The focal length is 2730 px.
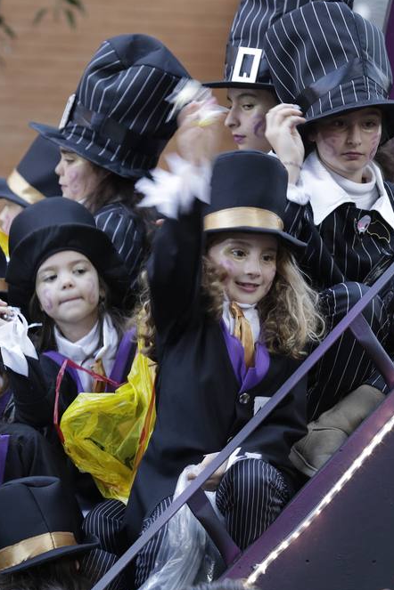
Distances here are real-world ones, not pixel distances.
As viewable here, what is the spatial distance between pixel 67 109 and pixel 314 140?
1.90 meters

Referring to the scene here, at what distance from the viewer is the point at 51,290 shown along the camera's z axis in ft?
30.1

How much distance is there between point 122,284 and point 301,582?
264 centimetres

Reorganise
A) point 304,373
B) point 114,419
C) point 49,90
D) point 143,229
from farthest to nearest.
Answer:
1. point 49,90
2. point 143,229
3. point 114,419
4. point 304,373

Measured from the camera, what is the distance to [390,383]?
7.49 m

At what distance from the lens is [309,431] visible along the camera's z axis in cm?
795

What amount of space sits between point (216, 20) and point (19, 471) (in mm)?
16813

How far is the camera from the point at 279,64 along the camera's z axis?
9.46 meters

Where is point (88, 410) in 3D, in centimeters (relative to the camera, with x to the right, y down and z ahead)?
(-34, 36, 853)

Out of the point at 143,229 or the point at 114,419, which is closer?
the point at 114,419

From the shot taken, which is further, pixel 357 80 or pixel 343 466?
pixel 357 80

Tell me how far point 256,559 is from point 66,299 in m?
2.33

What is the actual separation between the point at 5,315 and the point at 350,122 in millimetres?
1294

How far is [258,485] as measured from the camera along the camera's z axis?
7318 millimetres

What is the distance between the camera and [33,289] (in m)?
9.38

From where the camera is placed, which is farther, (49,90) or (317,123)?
(49,90)

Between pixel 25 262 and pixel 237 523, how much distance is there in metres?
2.19

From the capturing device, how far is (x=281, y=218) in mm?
8325

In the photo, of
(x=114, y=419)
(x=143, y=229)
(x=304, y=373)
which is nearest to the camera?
(x=304, y=373)

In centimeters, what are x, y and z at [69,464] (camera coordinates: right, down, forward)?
(-42, 56, 908)

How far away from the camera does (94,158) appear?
10.3m

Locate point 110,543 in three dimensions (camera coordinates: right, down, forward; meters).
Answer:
(-0.27, 0.76, 8.33)

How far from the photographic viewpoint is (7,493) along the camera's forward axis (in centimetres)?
788
